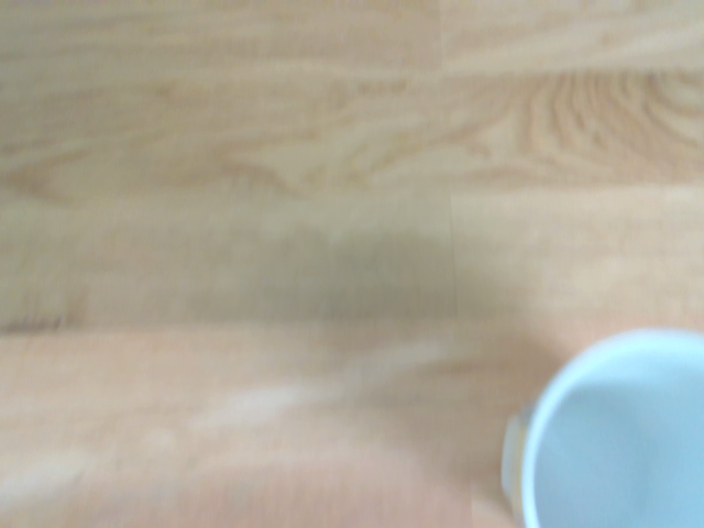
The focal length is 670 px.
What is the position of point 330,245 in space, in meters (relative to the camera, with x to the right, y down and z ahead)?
(-0.009, -0.005, 0.265)

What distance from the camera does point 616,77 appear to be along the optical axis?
282 mm

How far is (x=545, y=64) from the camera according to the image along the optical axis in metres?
0.283

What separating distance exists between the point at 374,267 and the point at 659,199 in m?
0.119

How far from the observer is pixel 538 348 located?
0.259m

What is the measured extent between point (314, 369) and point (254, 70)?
12.6 cm

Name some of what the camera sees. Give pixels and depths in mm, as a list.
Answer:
- mug (622,446): 242 mm

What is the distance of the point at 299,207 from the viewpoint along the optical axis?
0.268m

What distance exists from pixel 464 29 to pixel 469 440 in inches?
6.66

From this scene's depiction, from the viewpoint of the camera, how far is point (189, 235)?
0.868 ft

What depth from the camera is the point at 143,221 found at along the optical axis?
0.871 ft

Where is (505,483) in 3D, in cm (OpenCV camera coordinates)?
(5.4, 8.0, 23.8)

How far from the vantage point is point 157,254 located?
10.35 inches

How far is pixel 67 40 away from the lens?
28.0cm

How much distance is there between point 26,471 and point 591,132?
255 mm
